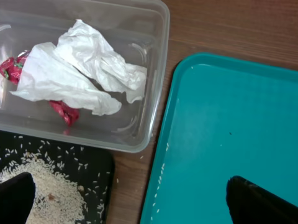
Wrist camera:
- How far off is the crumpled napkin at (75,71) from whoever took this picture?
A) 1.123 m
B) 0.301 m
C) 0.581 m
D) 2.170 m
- B
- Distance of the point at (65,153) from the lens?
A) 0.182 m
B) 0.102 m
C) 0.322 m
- C
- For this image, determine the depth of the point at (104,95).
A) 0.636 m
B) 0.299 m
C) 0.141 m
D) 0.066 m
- B
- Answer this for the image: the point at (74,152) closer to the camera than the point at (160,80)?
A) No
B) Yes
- A
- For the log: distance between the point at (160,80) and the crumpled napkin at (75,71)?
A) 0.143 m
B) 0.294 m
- A
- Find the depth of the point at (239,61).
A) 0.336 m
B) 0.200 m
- A
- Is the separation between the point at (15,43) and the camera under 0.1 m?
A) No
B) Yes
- A
